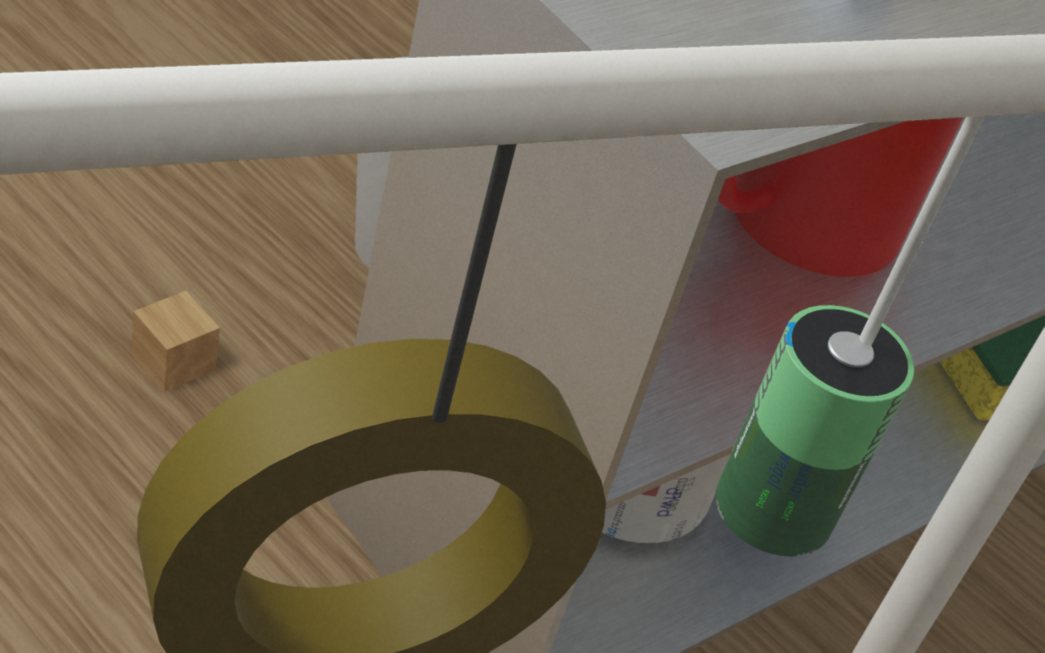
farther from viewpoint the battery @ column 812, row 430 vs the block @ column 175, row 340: the block
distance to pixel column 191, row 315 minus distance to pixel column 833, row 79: 0.509 meters
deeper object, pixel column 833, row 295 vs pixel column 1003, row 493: pixel column 833, row 295
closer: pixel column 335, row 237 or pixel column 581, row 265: pixel column 581, row 265
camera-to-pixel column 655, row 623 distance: 0.784 meters
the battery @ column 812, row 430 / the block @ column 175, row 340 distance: 0.486 meters
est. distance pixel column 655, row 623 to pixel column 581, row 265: 0.272 meters
